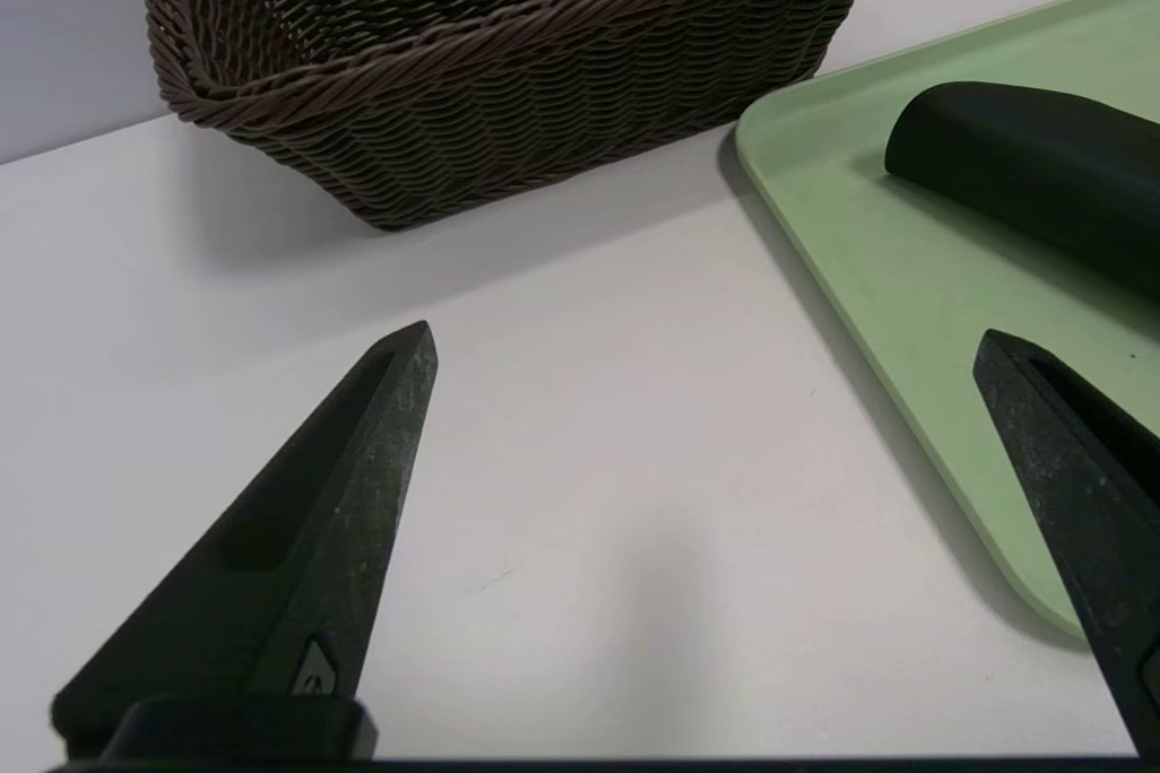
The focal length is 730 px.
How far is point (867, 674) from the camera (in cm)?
21.1
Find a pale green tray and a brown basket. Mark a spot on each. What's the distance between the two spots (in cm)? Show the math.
Pale green tray: pixel (932, 277), depth ~ 28.6 cm
Brown basket: pixel (439, 81), depth ~ 25.5 cm
Difference across the image ~ 19.6 cm
Depth difference = 28.6 - 25.5 = 3.1 cm
Total distance = sqrt(difference across the image**2 + depth difference**2) = sqrt(19.6**2 + 3.1**2) = 19.8 cm
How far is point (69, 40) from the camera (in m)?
0.378
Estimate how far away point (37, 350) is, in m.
0.326
